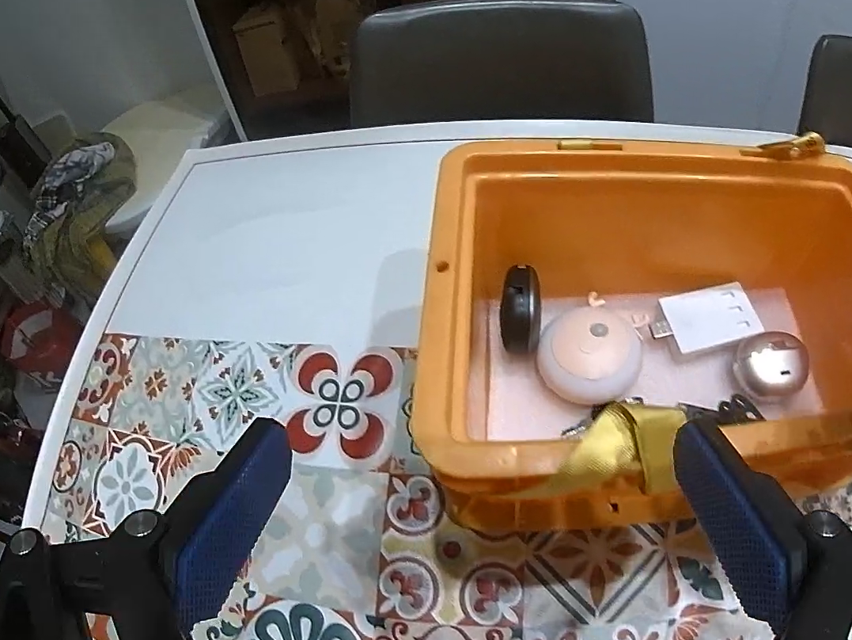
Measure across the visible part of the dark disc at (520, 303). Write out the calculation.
True size ≈ 6.1 cm
Endpoints: (518, 357), (522, 265)
Size in the image = sqrt((522 - 518)^2 + (357 - 265)^2) = 92 px
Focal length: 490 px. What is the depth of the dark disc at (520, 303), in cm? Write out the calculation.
Distance = focal length * true size / size in the image = 490 * 6.1 / 92 = 32.5 cm
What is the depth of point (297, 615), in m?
0.248
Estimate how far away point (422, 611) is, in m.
0.251
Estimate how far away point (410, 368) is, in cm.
35.9
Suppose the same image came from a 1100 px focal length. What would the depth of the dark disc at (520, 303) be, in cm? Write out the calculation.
Distance = focal length * true size / size in the image = 1100 * 6.1 / 92 = 72.9 cm
